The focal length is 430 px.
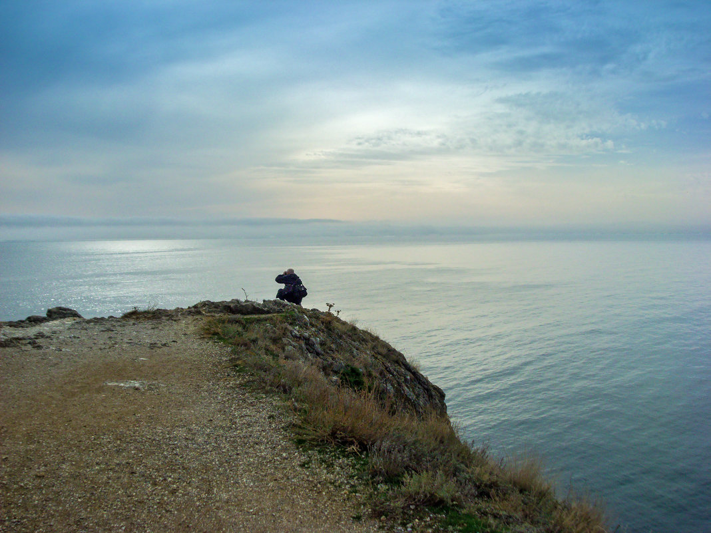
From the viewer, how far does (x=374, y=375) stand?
14289 mm

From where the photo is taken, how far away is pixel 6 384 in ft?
28.9

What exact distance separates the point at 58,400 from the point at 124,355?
3353 millimetres

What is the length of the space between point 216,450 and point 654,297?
2248 inches

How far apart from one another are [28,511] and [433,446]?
220 inches

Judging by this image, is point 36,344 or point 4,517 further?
point 36,344

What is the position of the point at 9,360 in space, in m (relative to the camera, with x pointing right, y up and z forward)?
(-8.39, -2.28, 10.43)

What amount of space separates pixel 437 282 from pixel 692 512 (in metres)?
56.9

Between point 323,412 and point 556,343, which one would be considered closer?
point 323,412

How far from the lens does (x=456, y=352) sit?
2973 centimetres

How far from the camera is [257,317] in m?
15.3

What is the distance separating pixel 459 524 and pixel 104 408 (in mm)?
6412

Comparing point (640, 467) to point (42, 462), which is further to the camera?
point (640, 467)

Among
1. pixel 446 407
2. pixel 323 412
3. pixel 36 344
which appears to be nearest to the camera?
pixel 323 412

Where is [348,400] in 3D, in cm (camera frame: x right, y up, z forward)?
(-13, -257, 823)

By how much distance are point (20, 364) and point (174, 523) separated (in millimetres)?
7983

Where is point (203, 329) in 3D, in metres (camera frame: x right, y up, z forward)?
(-4.96, -2.04, 14.01)

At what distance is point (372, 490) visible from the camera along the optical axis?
567 cm

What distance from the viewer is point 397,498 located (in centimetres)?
550

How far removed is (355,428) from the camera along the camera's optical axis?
7082 millimetres

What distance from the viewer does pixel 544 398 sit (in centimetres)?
2152

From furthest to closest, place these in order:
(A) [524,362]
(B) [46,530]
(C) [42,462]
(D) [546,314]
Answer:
(D) [546,314] > (A) [524,362] > (C) [42,462] > (B) [46,530]

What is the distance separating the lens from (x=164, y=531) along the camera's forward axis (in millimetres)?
4648
